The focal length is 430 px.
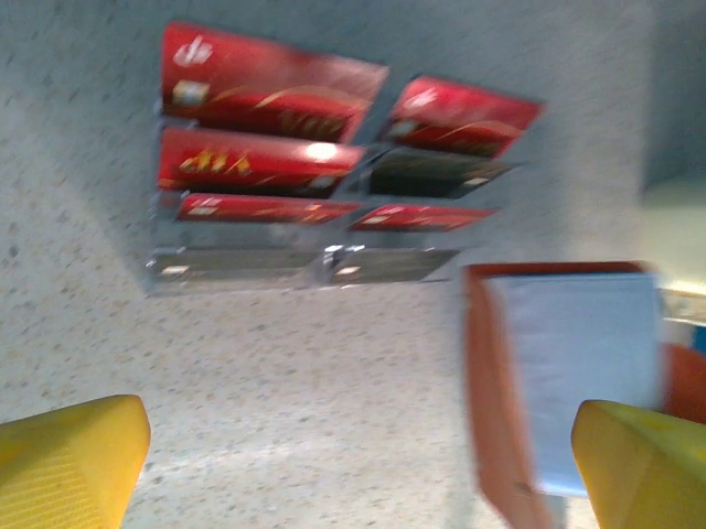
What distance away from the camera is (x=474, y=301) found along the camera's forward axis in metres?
0.17

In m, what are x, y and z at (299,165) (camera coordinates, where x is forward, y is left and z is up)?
(0.197, 0.025, 0.045)

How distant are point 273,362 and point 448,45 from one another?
0.27 meters

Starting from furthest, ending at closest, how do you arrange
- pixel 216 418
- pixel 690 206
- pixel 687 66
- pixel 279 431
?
pixel 687 66 → pixel 690 206 → pixel 279 431 → pixel 216 418

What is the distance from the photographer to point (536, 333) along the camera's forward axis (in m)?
0.17

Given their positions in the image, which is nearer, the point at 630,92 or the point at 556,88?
the point at 556,88

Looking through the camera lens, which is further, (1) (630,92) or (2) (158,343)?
(1) (630,92)

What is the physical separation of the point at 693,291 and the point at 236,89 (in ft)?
1.68

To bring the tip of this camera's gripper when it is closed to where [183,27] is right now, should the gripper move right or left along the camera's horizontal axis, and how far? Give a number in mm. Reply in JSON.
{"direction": "left", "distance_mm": 57}

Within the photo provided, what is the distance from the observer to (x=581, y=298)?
0.16 metres

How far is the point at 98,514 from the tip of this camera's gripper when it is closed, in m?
0.05

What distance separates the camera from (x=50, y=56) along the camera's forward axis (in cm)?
21.4

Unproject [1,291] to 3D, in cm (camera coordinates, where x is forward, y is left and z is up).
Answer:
(21.2, 17.5, -1.4)

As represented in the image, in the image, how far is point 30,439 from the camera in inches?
2.77

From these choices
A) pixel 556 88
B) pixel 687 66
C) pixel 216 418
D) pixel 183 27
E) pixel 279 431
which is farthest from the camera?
pixel 687 66

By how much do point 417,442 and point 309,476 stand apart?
94 millimetres

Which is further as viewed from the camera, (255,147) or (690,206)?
(690,206)

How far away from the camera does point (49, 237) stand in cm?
21.9

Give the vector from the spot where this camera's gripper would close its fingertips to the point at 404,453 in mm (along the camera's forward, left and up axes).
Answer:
(248, -40, -117)

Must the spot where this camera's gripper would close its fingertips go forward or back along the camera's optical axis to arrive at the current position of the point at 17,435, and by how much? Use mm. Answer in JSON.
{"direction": "back", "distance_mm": 21}

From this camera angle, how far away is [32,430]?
73 millimetres

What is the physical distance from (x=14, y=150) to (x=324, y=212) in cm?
15.6

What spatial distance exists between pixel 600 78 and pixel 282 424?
17.16 inches

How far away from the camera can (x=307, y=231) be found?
0.29m

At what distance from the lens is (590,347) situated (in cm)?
16.1

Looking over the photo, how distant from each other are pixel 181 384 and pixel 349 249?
0.423 feet

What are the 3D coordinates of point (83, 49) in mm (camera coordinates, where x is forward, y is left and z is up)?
(220, 140, 111)
